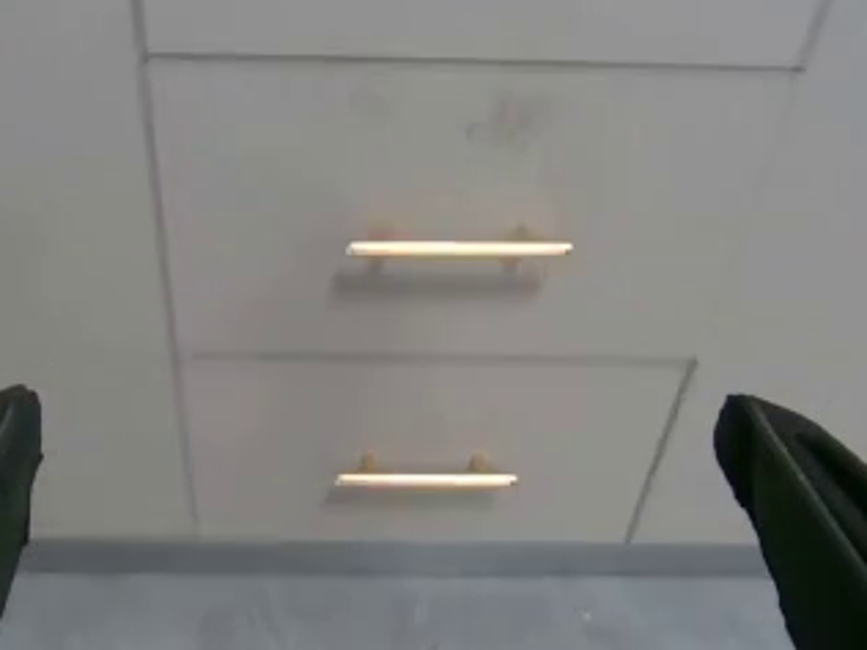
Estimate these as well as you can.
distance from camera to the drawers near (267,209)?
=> About 64.4 cm from the camera.
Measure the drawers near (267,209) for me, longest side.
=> I make the drawers near (267,209) about 42.6 cm.
